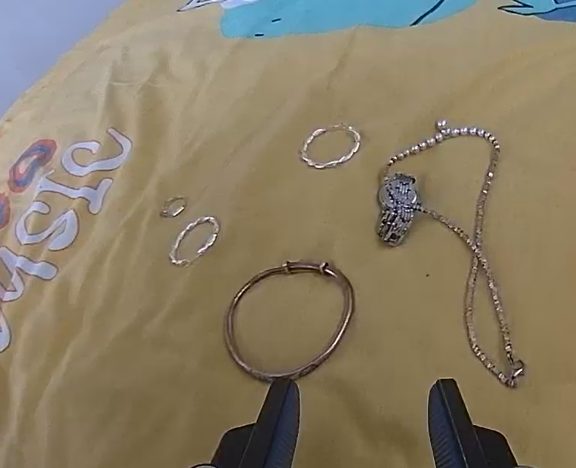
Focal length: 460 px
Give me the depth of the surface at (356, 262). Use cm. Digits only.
23.5
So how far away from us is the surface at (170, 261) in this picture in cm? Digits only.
28.8
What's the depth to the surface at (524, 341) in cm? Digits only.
17.1
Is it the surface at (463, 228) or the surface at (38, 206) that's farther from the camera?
surface at (38, 206)
